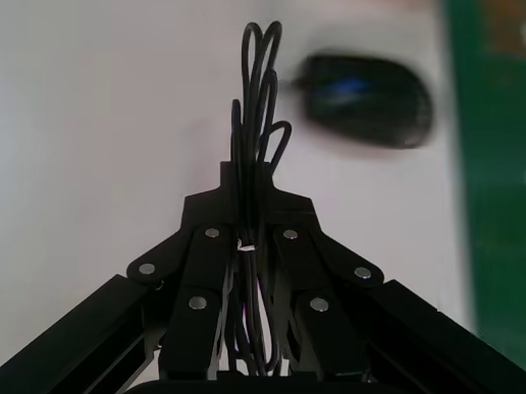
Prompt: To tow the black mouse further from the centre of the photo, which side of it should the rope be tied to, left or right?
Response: right

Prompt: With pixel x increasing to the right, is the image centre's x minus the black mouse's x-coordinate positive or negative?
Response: negative

